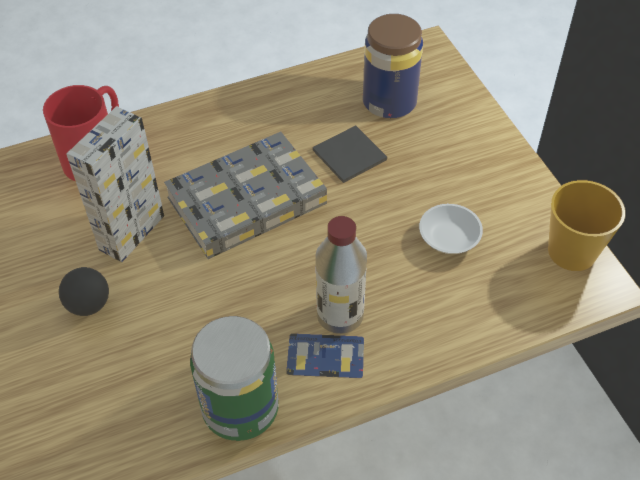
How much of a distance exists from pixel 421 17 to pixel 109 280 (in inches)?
65.60

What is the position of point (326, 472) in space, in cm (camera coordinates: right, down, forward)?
(1.2, 43.9, 170.4)

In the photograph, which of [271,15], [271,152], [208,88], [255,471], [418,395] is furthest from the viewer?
[271,15]

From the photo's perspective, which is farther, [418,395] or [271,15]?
[271,15]

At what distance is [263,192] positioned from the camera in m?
1.134

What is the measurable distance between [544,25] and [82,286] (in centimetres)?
183.8

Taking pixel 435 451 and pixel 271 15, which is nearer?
pixel 435 451

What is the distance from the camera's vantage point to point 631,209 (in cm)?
151.4

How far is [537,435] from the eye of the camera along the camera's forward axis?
1.747 metres

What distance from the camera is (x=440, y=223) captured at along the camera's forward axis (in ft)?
3.721

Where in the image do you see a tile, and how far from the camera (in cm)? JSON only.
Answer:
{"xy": [349, 153], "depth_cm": 120.6}

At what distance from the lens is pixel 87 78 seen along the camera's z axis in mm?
2376

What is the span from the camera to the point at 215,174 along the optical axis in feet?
3.784

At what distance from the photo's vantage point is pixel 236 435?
37.21 inches

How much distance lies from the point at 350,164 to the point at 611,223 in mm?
340

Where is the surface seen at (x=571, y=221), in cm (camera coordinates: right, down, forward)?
(31.0, -2.3, 111.1)

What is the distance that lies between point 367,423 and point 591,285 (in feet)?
2.574

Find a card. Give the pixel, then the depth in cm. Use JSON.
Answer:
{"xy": [325, 355], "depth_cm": 102.4}

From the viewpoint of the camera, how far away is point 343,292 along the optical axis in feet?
3.199
